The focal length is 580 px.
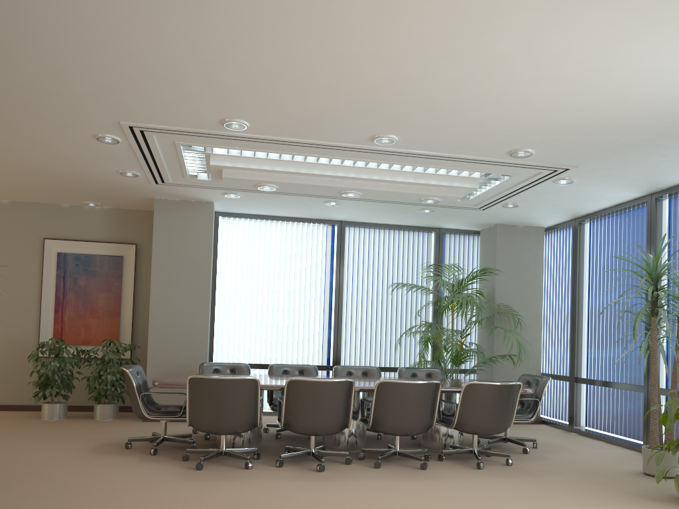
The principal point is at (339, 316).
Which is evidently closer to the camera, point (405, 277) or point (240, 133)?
point (240, 133)

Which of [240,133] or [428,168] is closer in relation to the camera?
[240,133]

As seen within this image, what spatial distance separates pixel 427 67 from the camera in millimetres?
3872

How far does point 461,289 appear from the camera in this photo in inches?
323

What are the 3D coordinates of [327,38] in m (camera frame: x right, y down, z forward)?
(-0.07, -1.69, 3.55)

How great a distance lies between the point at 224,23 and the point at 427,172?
3.35 m

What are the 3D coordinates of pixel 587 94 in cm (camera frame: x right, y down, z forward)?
(179, -160, 421)

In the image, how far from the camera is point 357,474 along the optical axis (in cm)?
526

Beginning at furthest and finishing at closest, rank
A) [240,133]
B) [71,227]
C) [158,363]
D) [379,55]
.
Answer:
[71,227]
[158,363]
[240,133]
[379,55]

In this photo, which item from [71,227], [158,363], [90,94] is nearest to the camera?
[90,94]

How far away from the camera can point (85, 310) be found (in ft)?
28.2

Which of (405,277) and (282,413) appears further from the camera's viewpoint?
(405,277)

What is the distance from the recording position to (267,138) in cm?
535

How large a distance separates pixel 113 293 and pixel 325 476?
5099mm

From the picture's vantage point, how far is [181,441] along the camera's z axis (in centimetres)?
606

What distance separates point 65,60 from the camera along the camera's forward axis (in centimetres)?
396

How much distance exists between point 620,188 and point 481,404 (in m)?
3.14

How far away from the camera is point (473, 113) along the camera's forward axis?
182 inches

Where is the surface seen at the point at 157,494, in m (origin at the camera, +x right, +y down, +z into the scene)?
(-1.37, 1.34, 4.42)

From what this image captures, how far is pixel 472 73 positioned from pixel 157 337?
5.56 metres

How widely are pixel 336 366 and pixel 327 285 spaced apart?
188cm

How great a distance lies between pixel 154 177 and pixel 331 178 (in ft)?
7.12

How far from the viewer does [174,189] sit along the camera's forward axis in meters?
7.49
